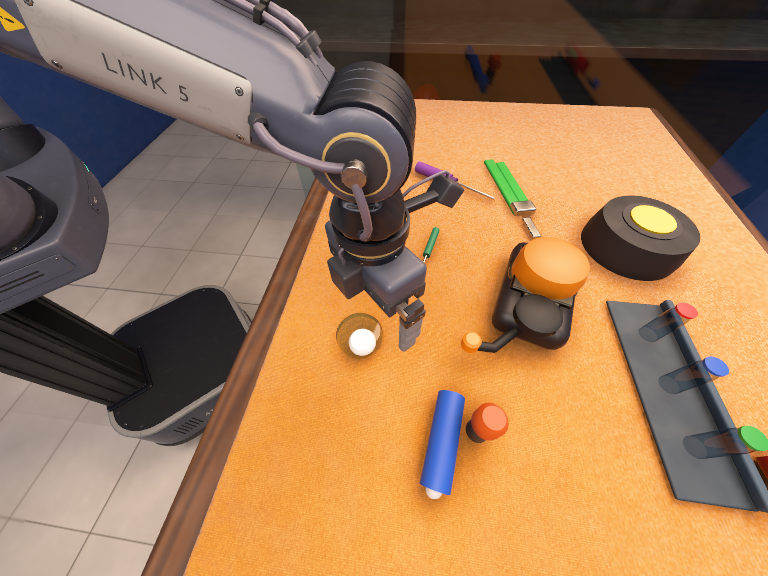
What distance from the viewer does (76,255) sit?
0.485 m

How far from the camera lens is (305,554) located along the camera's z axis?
0.354 metres

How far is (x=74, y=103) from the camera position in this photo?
1.808 metres

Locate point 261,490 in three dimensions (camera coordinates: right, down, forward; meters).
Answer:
(-0.163, 0.269, 0.391)

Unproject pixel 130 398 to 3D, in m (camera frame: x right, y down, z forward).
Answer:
(-0.813, 0.354, 0.945)

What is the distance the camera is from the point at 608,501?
37.7cm

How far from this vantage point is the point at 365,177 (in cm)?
17.2

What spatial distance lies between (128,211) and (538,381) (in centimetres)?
241.7

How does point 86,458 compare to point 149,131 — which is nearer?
point 86,458

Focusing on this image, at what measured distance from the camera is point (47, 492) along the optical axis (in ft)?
3.350

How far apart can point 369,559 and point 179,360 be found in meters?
0.968

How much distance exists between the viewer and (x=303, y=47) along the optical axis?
0.159 m

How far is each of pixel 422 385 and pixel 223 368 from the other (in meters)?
0.820

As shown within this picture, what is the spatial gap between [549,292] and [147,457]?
55.88 inches

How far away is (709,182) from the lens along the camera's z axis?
0.742m

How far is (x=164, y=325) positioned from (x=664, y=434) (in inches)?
55.05

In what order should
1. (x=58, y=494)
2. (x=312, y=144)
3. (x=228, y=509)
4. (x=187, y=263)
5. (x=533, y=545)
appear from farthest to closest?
1. (x=187, y=263)
2. (x=58, y=494)
3. (x=228, y=509)
4. (x=533, y=545)
5. (x=312, y=144)

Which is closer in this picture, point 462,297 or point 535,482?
point 535,482

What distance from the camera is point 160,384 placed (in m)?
0.976

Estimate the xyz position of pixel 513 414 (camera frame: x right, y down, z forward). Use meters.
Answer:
(0.193, 0.188, 0.439)

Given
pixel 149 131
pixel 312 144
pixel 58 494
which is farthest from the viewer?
pixel 149 131

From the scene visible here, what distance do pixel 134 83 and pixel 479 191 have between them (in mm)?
679

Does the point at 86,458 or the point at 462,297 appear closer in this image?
the point at 462,297
